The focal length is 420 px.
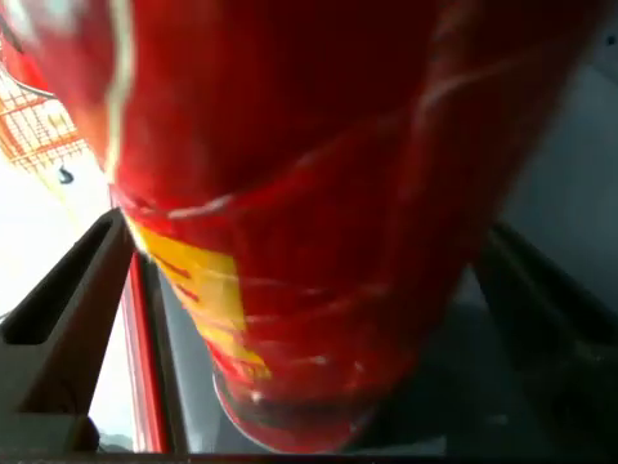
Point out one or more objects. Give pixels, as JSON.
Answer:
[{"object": "orange cart", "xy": [16, 105]}]

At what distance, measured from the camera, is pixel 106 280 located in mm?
96

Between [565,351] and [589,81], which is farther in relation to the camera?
[589,81]

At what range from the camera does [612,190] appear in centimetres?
23.9

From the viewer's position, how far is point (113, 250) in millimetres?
100

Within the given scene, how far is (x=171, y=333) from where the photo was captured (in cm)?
18.7

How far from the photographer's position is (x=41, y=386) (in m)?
0.066

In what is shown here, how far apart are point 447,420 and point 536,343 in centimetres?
9.8

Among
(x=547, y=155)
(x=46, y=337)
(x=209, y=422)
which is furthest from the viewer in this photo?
(x=547, y=155)

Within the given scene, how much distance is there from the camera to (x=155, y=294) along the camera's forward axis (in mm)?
197

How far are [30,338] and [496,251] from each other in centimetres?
10.4

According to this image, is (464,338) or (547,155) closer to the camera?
(464,338)

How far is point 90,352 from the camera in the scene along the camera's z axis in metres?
0.087

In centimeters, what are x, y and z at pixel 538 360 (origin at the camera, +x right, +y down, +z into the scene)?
(4.8, 2.7, 9.3)

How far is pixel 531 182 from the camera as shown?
24.5 centimetres

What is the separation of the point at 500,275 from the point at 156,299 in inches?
5.94

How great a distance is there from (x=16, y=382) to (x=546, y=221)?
9.37 inches

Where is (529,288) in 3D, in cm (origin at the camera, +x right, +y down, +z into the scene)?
(4.7, 1.2, 9.4)
